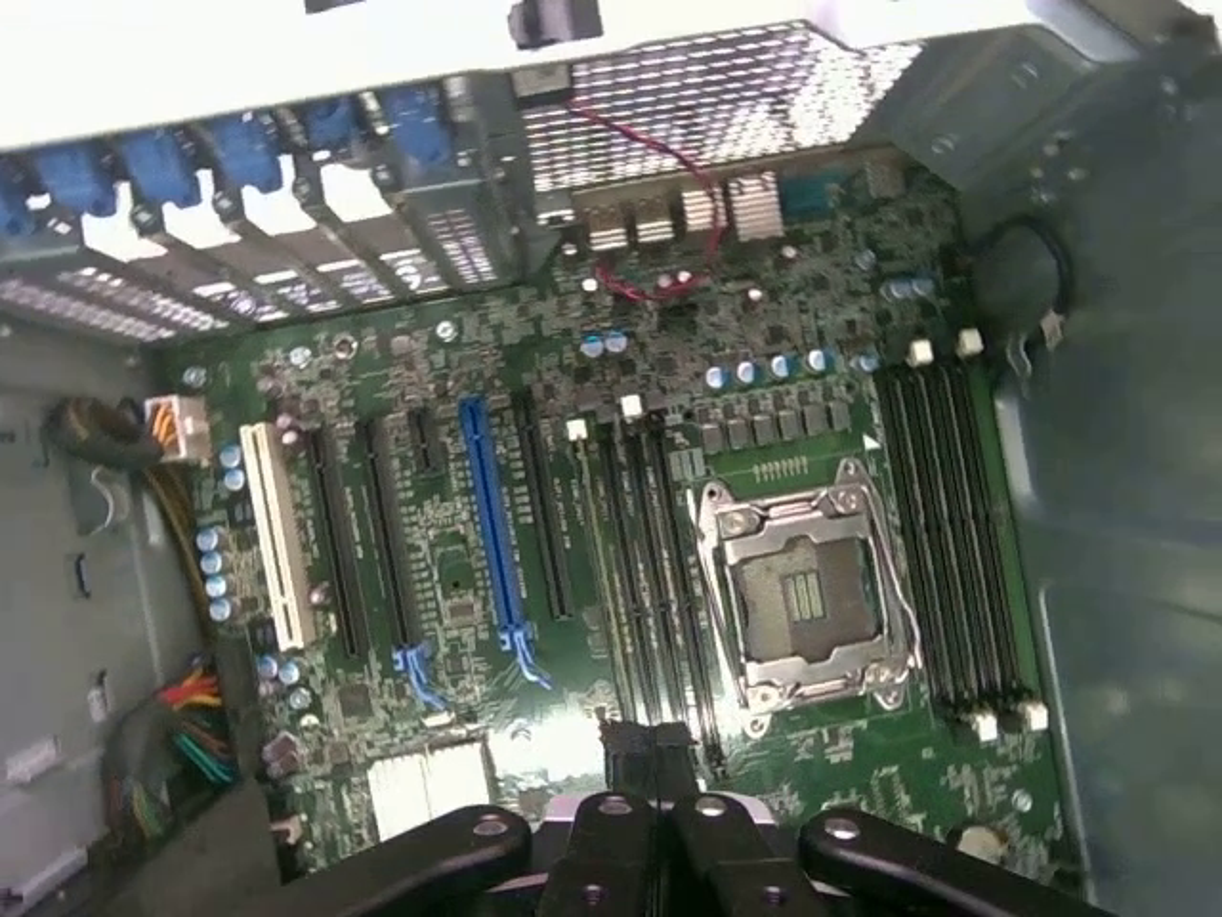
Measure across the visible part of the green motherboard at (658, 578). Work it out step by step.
Physical span ≈ 30.9 cm
Edge pixels: (248, 654), (1007, 514)
Span in the image = √((1007 - 248)² + (654 - 514)²) = 772 px
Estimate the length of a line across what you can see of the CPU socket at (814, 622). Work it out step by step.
Physical span ≈ 8.2 cm
Edge pixels: (788, 495), (830, 697)
Span in the image = √((830 - 788)² + (697 - 495)²) = 206 px
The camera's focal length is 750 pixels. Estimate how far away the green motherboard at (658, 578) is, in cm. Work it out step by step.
Depth = focal length · physical span / span in the image = 750 · 30.9 / 772 = 30.0 cm
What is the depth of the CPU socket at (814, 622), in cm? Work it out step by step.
Depth = focal length · physical span / span in the image = 750 · 8.2 / 206 = 29.9 cm
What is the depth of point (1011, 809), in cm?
30.6
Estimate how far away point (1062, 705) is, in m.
0.297
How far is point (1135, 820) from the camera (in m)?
0.267
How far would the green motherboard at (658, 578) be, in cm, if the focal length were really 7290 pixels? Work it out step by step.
Depth = focal length · physical span / span in the image = 7290 · 30.9 / 772 = 291.8 cm
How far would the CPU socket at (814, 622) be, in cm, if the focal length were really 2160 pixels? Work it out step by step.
Depth = focal length · physical span / span in the image = 2160 · 8.2 / 206 = 86.0 cm
